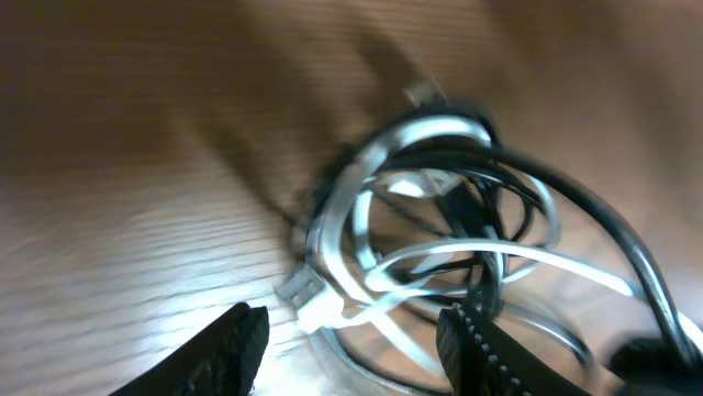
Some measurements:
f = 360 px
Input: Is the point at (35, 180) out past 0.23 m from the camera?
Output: No
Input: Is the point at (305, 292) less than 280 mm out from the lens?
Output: Yes
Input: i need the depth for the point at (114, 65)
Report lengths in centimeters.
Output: 12.7 cm
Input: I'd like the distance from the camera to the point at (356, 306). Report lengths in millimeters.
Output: 185 mm
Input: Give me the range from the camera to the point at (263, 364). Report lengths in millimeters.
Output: 170 mm
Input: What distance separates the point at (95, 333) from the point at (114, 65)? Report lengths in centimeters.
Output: 10.0 cm
